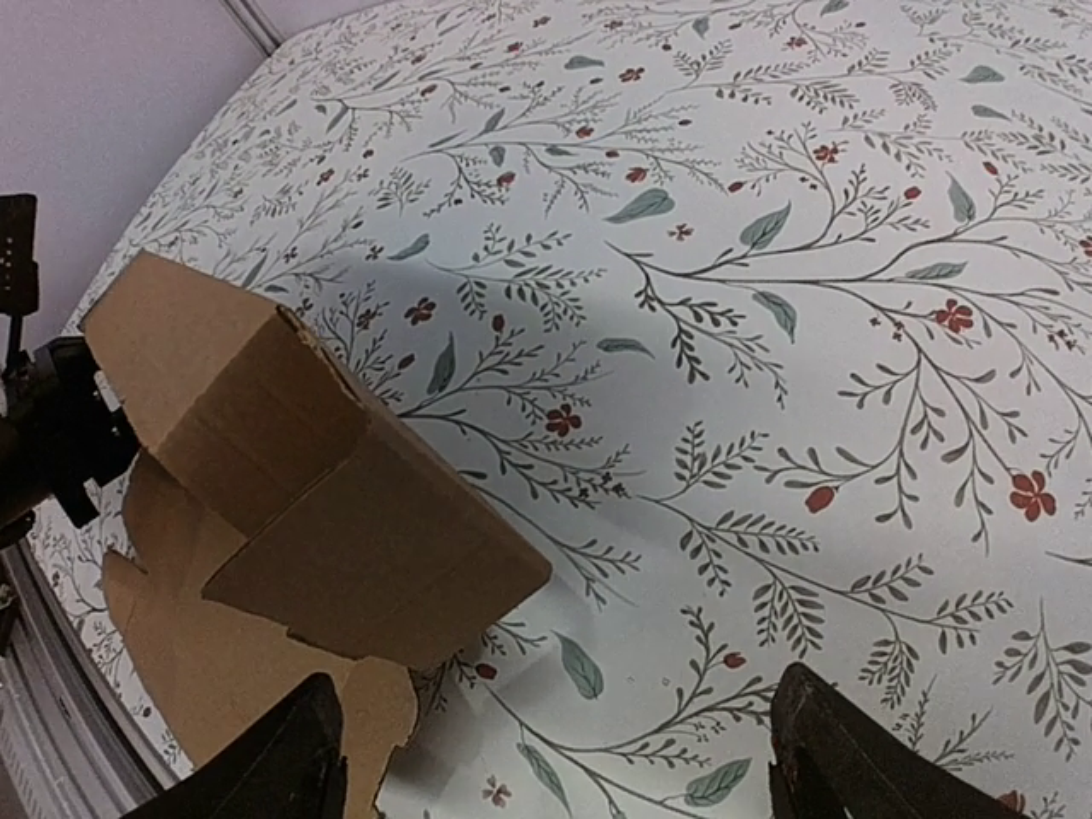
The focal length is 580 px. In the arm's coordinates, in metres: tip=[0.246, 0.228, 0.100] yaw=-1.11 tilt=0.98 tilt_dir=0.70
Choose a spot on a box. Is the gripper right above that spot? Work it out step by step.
Box: pixel (309, 541)
Where the gripper would land: (655, 699)
Error right in the image ≈ -0.045 m
Error up in the image ≈ 0.031 m
Image right, in the arm's axes = (cos(yaw), sin(yaw)) = (cos(-1.11), sin(-1.11)) = (0.445, -0.896)
Image up, in the arm's axes = (-sin(yaw), cos(yaw)) = (0.896, 0.445)
Move = error right * image right + error up * image up = -0.045 * (0.445, -0.896) + 0.031 * (0.896, 0.445) = (0.008, 0.054) m
Target = tip + move = (0.246, 0.228) + (0.008, 0.054) = (0.254, 0.282) m
Distance to move = sqrt(0.008^2 + 0.054^2) = 0.055 m
Lined up (within 0.02 m)? 0.055 >= 0.02, so no
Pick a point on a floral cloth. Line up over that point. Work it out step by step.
Floral cloth: pixel (722, 280)
Where the gripper would land: (655, 699)
Error right in the image ≈ 0.046 m
Error up in the image ≈ 0.158 m
Image right, in the arm's axes = (cos(yaw), sin(yaw)) = (cos(-1.11), sin(-1.11)) = (0.445, -0.896)
Image up, in the arm's axes = (-sin(yaw), cos(yaw)) = (0.896, 0.445)
Move = error right * image right + error up * image up = 0.046 * (0.445, -0.896) + 0.158 * (0.896, 0.445) = (0.162, 0.029) m
Target = tip + move = (0.246, 0.228) + (0.162, 0.029) = (0.408, 0.257) m
Distance to move = sqrt(0.162^2 + 0.029^2) = 0.165 m
Lined up to begin with (within 0.02 m)? 0.165 >= 0.02, so no
